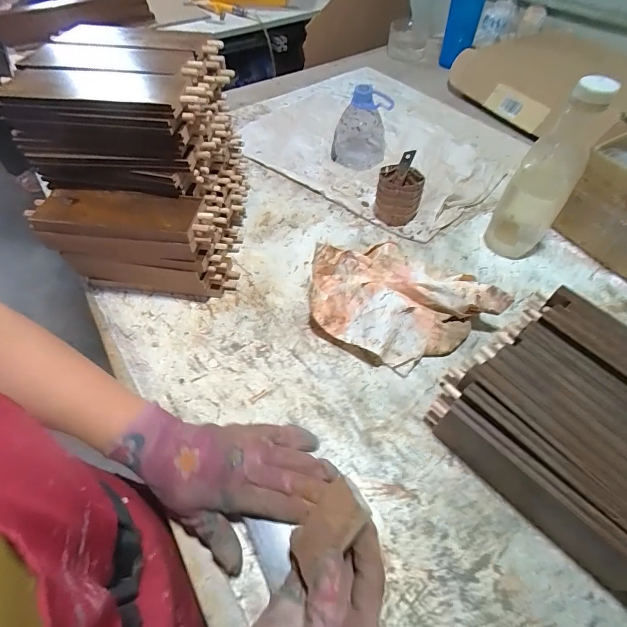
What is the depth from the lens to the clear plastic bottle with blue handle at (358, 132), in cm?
64.4
